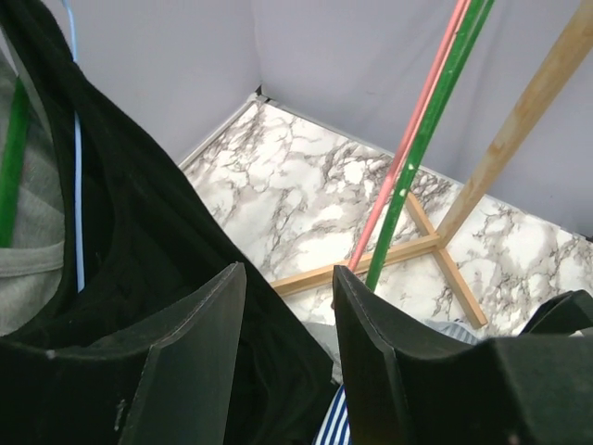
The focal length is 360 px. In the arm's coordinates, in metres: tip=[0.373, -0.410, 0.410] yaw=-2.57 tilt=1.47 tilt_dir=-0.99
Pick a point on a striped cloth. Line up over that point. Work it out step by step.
Striped cloth: at (334, 431)
Where the gripper would land: (297, 395)
Gap right in the image ≈ 0.039 m
Gap up in the image ≈ -0.031 m
Image right, in the arm's axes = (cos(yaw), sin(yaw)) = (cos(-2.57), sin(-2.57)) = (-0.841, -0.541)
Image up, in the arm's axes = (-sin(yaw), cos(yaw)) = (0.541, -0.841)
Move = gap right · image right + gap up · image up = 0.039 · (-0.841, -0.541) + (-0.031) · (0.541, -0.841) = (-0.050, 0.005) m
New position = tip + move = (0.373, -0.410) + (-0.050, 0.005) = (0.323, -0.405) m
Distance to move = √((-0.050)² + 0.005²) = 0.050 m
Lined up already (within 0.02 m)? 0.050 ≥ 0.02, so no
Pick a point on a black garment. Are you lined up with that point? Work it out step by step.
Black garment: at (155, 245)
Where the gripper would land: (297, 395)
Gap right in the image ≈ -0.113 m
Gap up in the image ≈ 0.083 m
Image right, in the arm's axes = (cos(yaw), sin(yaw)) = (cos(-2.57), sin(-2.57)) = (-0.841, -0.541)
Image up, in the arm's axes = (-sin(yaw), cos(yaw)) = (0.541, -0.841)
Move = gap right · image right + gap up · image up = -0.113 · (-0.841, -0.541) + 0.083 · (0.541, -0.841) = (0.140, -0.009) m
New position = tip + move = (0.373, -0.410) + (0.140, -0.009) = (0.513, -0.419) m
Distance to move = √(0.140² + (-0.009)²) = 0.140 m
Lined up (within 0.02 m)? 0.140 ≥ 0.02, so no
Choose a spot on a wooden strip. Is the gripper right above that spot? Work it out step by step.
Wooden strip: at (573, 45)
Where the gripper would land: (297, 395)
Gap right in the image ≈ 0.223 m
Gap up in the image ≈ 0.212 m
Image right, in the arm's axes = (cos(yaw), sin(yaw)) = (cos(-2.57), sin(-2.57)) = (-0.841, -0.541)
Image up, in the arm's axes = (-sin(yaw), cos(yaw)) = (0.541, -0.841)
Move = gap right · image right + gap up · image up = 0.223 · (-0.841, -0.541) + 0.212 · (0.541, -0.841) = (-0.073, -0.299) m
New position = tip + move = (0.373, -0.410) + (-0.073, -0.299) = (0.300, -0.709) m
Distance to move = √((-0.073)² + (-0.299)²) = 0.308 m
Lined up (within 0.02 m)? 0.308 ≥ 0.02, so no
